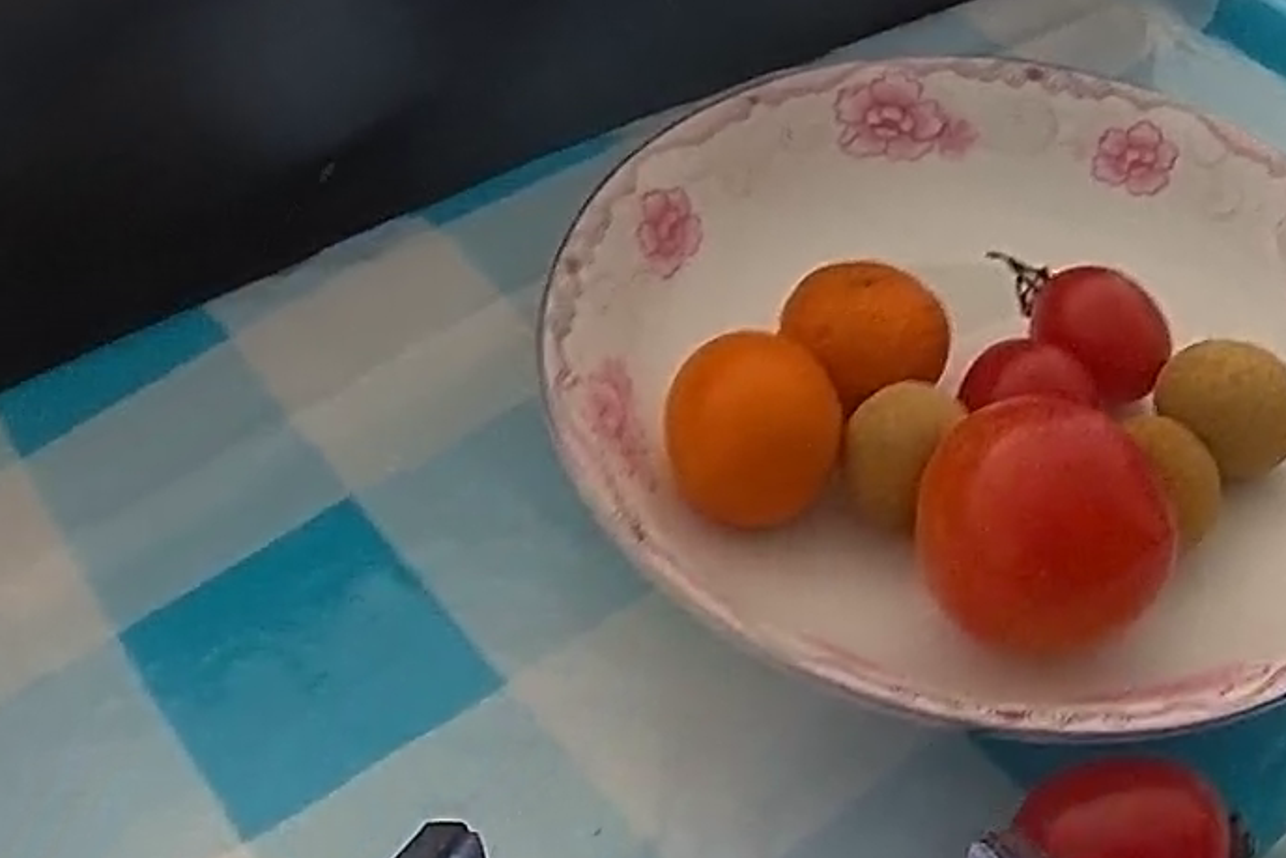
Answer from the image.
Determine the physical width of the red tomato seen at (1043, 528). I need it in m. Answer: about 0.042 m
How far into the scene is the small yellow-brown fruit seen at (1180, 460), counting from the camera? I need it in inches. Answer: about 9.7 in
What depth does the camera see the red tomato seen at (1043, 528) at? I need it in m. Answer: about 0.223 m
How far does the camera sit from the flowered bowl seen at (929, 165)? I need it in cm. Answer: about 32.2 cm
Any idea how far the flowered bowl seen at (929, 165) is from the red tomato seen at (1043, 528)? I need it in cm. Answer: about 13.1 cm
